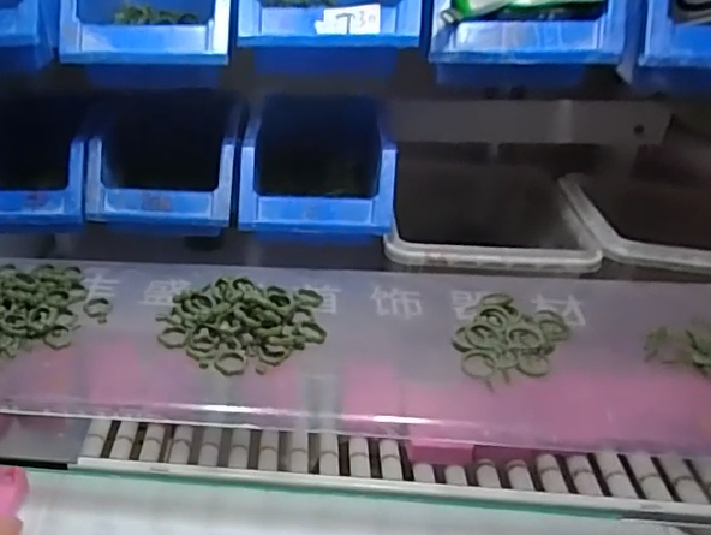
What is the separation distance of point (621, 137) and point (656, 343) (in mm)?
278

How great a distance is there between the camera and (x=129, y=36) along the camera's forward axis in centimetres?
47.8

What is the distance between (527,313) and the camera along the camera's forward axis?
514mm

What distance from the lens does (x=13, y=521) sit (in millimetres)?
386

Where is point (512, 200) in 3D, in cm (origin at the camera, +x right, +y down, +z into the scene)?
(14.6, -6.1, 73.4)

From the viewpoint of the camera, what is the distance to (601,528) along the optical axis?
475 mm

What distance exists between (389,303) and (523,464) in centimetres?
15.8

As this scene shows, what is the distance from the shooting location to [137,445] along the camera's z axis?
0.49m

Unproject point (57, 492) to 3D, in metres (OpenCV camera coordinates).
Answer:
(-0.213, 0.161, 0.433)

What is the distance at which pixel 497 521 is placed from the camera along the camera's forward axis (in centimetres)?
46.5

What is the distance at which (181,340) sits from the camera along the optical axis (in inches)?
17.42

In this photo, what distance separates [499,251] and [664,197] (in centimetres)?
24.9

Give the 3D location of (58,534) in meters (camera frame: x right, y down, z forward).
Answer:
(-0.198, 0.179, 0.400)

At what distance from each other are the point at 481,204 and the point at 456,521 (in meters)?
0.38

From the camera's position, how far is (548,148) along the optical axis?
70.2cm

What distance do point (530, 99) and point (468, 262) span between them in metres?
0.22

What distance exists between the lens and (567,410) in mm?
527
